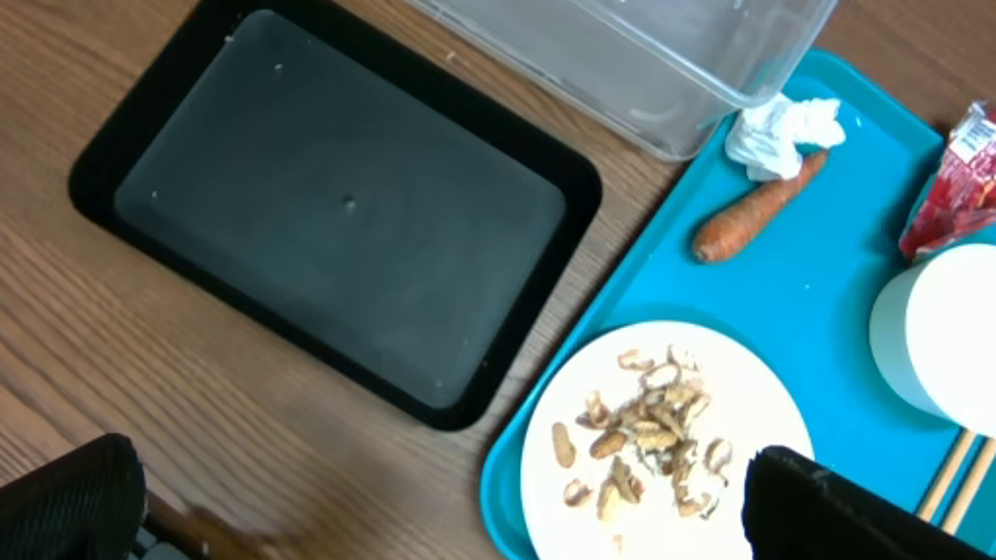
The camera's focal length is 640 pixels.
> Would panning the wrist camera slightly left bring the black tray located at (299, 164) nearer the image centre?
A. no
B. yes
B
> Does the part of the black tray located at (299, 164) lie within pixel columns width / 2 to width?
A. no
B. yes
A
